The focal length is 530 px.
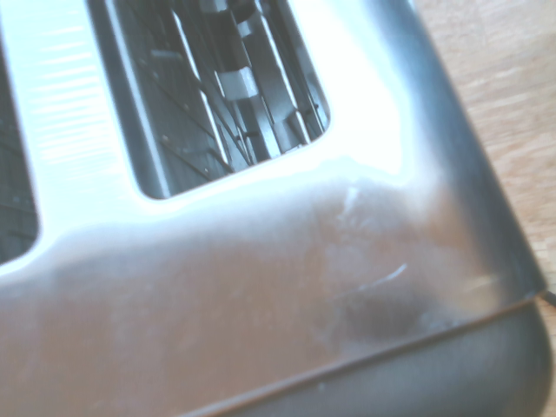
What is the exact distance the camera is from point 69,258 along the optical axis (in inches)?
3.62

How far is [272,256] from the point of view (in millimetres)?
88

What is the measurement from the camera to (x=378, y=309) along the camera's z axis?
8.4 centimetres

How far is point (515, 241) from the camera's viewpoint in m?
0.090

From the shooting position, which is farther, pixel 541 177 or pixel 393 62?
pixel 541 177

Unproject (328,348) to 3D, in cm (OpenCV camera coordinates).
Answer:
(0.8, 2.3, 8.4)

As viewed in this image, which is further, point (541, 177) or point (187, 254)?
point (541, 177)

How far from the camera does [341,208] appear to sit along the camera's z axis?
0.088 m

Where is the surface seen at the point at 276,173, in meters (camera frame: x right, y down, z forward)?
(0.000, -0.005, 0.090)

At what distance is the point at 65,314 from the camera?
90 millimetres

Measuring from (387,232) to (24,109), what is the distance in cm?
7.1

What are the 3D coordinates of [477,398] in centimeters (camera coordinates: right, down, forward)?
(3.2, 3.1, 8.5)

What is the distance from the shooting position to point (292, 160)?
3.57 inches

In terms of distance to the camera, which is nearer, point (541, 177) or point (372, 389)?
point (372, 389)

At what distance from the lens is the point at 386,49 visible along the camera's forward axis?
9.5 centimetres

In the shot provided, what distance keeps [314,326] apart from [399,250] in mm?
18

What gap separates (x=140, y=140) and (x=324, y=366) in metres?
0.054

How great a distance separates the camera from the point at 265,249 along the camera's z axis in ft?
0.289

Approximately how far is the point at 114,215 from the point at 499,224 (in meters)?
0.066
